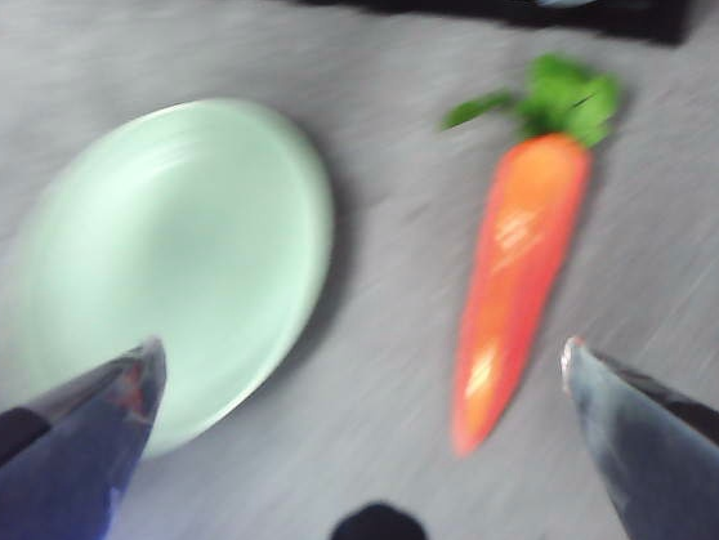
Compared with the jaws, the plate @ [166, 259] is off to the left.
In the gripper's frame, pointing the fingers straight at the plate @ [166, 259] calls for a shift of 12.2 centimeters left and 6.4 centimeters down.
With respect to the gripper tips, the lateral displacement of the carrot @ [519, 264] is 6.7 centimeters right.
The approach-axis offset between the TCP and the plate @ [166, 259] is 20.8 centimeters.
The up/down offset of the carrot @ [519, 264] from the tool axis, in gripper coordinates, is 3.0 centimeters down.
